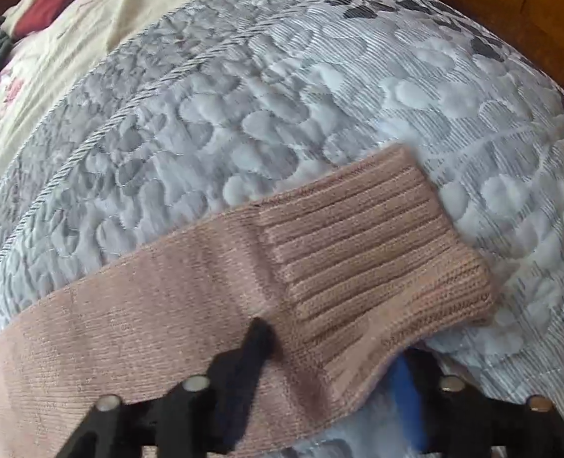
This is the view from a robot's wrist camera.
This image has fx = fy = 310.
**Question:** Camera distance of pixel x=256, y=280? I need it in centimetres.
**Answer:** Close to 11.2 centimetres.

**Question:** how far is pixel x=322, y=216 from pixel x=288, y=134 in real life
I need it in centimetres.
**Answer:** ~4.8 centimetres

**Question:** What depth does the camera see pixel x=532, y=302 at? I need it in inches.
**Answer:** I'd say 3.5 inches.

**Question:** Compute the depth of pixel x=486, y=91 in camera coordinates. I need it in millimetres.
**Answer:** Close to 125 millimetres.

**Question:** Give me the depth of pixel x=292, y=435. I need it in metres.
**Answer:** Roughly 0.092 metres.

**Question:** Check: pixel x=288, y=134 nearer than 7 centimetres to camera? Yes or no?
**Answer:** No.

